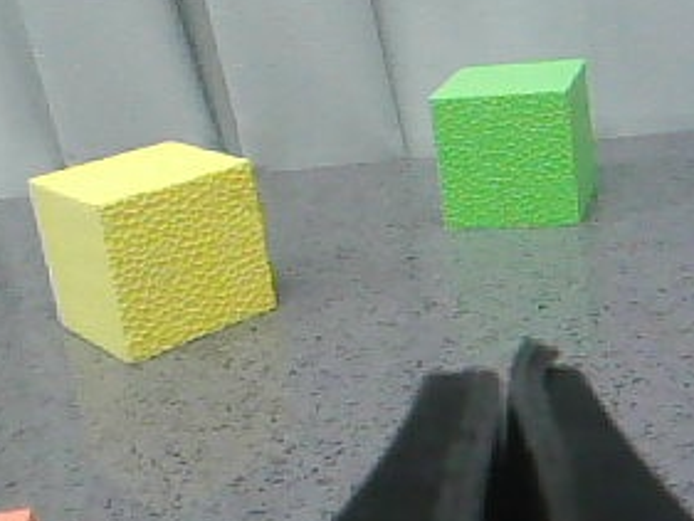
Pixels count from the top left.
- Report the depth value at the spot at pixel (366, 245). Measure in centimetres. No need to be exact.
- About 53 centimetres.
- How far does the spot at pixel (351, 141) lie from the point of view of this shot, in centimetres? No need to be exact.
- About 66 centimetres from the camera.
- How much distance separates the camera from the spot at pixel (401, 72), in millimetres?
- 651 millimetres or so.
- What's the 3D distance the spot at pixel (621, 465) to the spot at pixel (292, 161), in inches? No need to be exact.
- 23 inches
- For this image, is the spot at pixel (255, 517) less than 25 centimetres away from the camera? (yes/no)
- no
